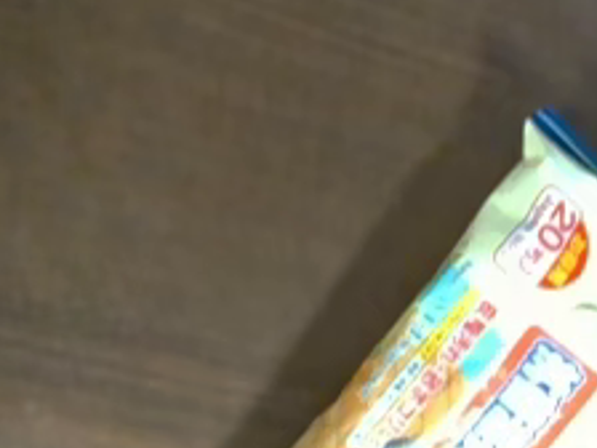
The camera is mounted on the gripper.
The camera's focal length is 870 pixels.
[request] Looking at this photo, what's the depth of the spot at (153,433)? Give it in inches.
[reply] 14.7
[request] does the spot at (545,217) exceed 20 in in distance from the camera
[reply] no
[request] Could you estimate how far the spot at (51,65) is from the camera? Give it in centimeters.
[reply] 36.7
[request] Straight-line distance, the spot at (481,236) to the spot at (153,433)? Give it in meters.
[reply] 0.163
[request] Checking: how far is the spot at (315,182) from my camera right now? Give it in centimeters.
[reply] 37.6
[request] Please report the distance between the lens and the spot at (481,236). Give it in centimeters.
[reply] 34.7
